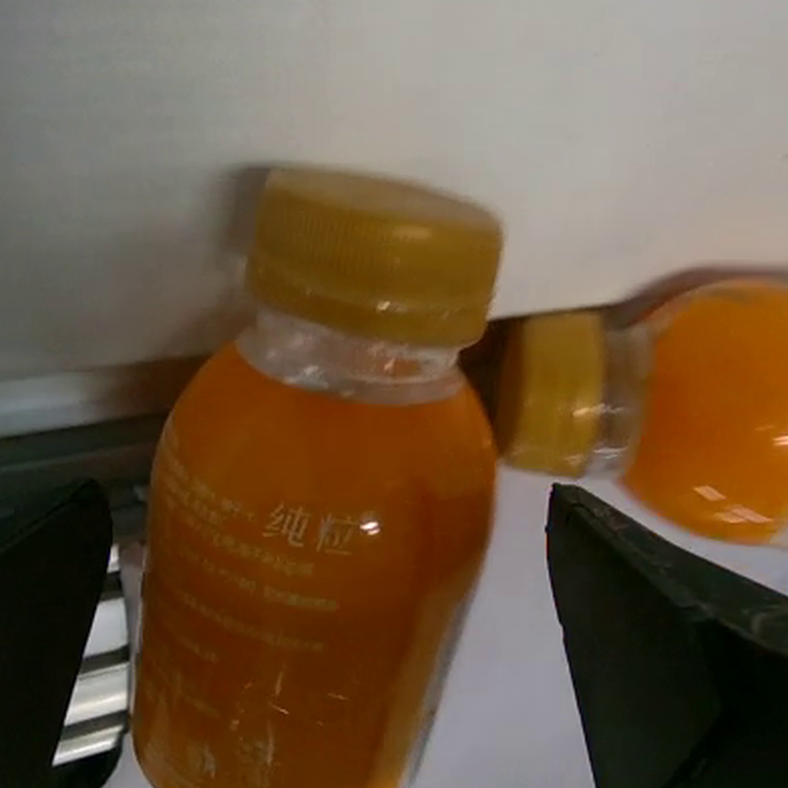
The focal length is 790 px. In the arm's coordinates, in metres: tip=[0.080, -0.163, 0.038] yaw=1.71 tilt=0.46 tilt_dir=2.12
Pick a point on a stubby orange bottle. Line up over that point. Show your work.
Stubby orange bottle: at (320, 495)
Going straight down, the gripper lands at: (324, 500)
Offset right in the picture: about -0.009 m
Offset up in the picture: about 0.025 m
Picture right, in the arm's axes = (cos(yaw), sin(yaw)) = (cos(1.71), sin(1.71)) = (-0.139, 0.990)
Picture up, in the arm's axes = (-sin(yaw), cos(yaw)) = (-0.990, -0.139)
Move = offset right * picture right + offset up * picture up = -0.009 * (-0.139, 0.990) + 0.025 * (-0.990, -0.139) = (-0.023, -0.012) m
Goal = tip + move = (0.080, -0.163) + (-0.023, -0.012) = (0.057, -0.175) m
Length of the move = sqrt((-0.023)^2 + (-0.012)^2) = 0.026 m
Lined up to begin with (within 0.02 m)? 0.026 >= 0.02, so no
